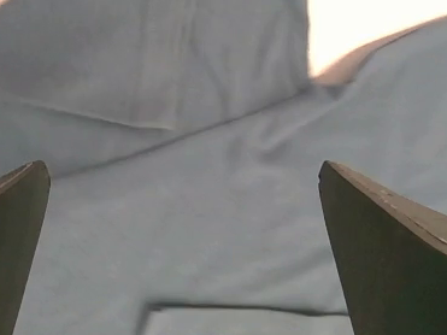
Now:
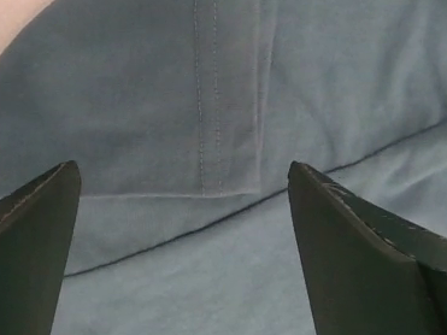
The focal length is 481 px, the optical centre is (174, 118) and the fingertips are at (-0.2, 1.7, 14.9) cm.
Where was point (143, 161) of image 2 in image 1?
[95, 92]
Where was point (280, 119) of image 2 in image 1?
[191, 80]
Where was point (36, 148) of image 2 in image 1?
[21, 68]
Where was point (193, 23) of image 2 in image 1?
[142, 0]
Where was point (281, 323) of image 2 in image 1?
[179, 256]
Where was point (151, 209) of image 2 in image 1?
[94, 130]
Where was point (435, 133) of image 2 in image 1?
[291, 102]
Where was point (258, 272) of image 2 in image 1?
[166, 203]
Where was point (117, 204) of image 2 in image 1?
[70, 121]
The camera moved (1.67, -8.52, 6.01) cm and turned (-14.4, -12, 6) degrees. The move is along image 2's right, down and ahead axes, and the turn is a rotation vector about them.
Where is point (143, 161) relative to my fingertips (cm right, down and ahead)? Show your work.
Same point in image 1: (95, 92)
Lens distortion: small
With the camera's turn undone = (95, 92) rotated by (14.4, 12, -6) degrees = (187, -29)
Disparity in y = -29 - 161 = -190 px
Pixels from centre = -29 - 118 = -147 px
Depth = (focal length · move down - pixels from centre · move ahead) / disparity = (481 · (-8.52) - (-147) · 6.01) / (-190) = (-4098.12 - (-883.47)) / (-190) = -3214.65 / (-190) = 16.9 cm
Right of the camera = (x - centre x) · depth / focal length = (143 - 174) · 16.9 / 481 = -1.1 cm
Down from the camera = (y - centre y) · depth / focal length = (161 - 118) · 16.9 / 481 = 1.5 cm
From the fingertips = (right, down, depth) - fingertips = (-1.1, 1.5, 16.9) - (-0.2, 1.7, 14.9) = (-0.9, -0.2, 2.0) cm
Between the fingers? maybe
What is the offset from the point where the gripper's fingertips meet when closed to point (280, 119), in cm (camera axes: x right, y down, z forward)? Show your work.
Same point in image 1: (191, 80)
Lens distortion: small
With the camera's turn undone = (191, 80) rotated by (14.4, 12, -6) degrees = (287, -58)
Disparity in y = -58 - 119 = -177 px
Pixels from centre = -58 - 118 = -176 px
Depth = (focal length · move down - pixels from centre · move ahead) / disparity = (481 · (-8.52) - (-176) · 6.01) / (-177) = (-4098.12 - (-1057.76)) / (-177) = -3040.36 / (-177) = 17.2 cm
Right of the camera = (x - centre x) · depth / focal length = (280 - 174) · 17.2 / 481 = 3.8 cm
Down from the camera = (y - centre y) · depth / focal length = (119 - 118) · 17.2 / 481 = 0.0 cm
From the fingertips = (right, down, depth) - fingertips = (3.8, 0.0, 17.2) - (-0.2, 1.7, 14.9) = (4.0, -1.7, 2.3) cm
Between the fingers? no
